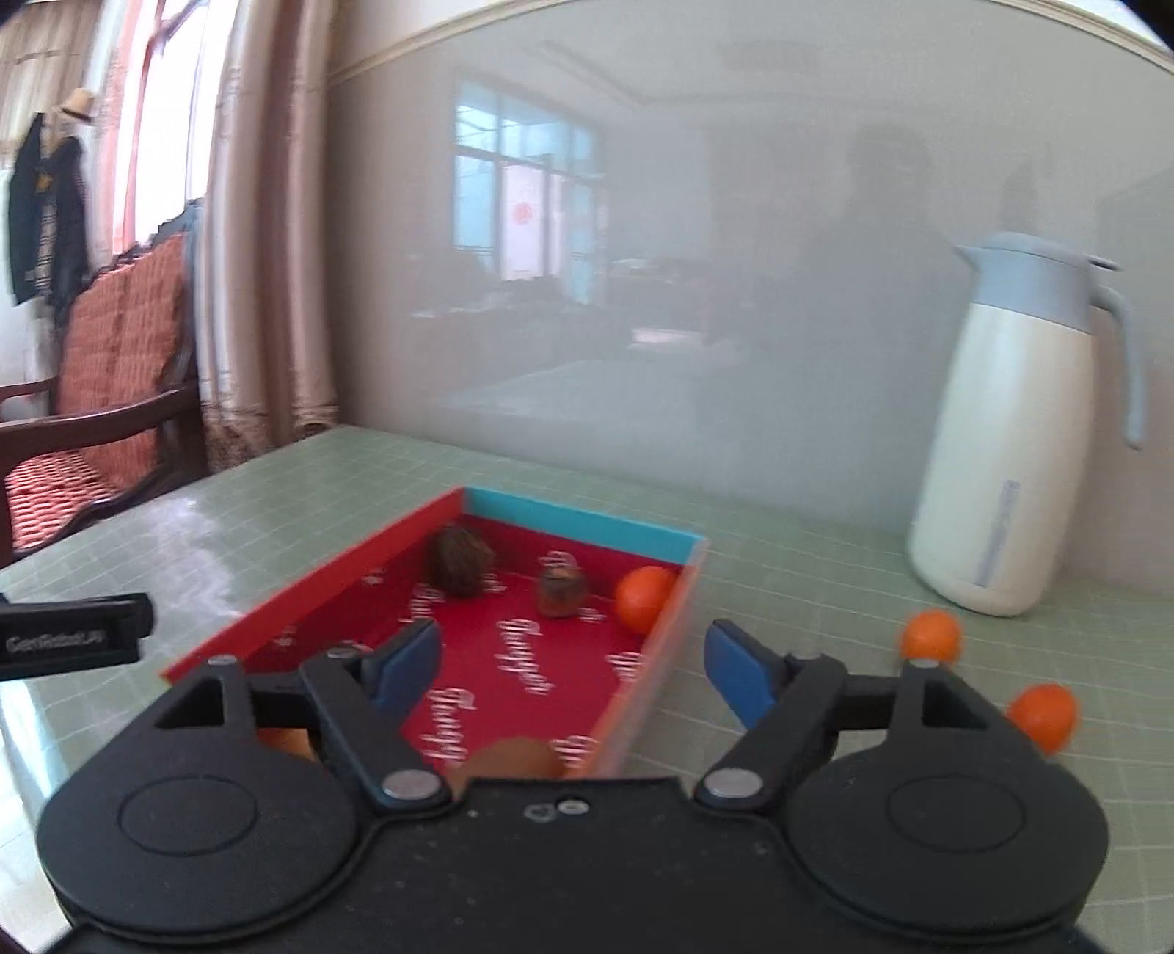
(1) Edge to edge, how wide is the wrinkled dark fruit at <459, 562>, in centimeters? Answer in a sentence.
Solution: The wrinkled dark fruit at <459, 562> has a width of 4.8 centimeters.
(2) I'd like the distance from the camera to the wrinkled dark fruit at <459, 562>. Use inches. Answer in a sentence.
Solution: The wrinkled dark fruit at <459, 562> has a depth from the camera of 13.0 inches.
